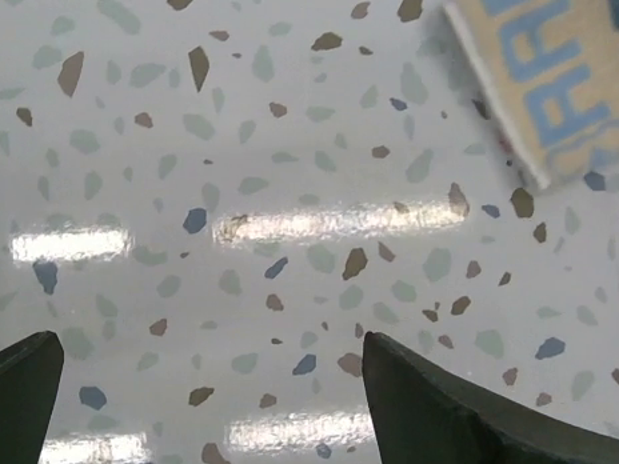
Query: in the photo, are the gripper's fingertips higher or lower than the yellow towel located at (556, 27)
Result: lower
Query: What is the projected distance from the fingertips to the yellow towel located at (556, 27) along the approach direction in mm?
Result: 216
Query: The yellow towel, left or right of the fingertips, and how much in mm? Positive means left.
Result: -194
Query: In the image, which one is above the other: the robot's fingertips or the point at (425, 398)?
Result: the robot's fingertips
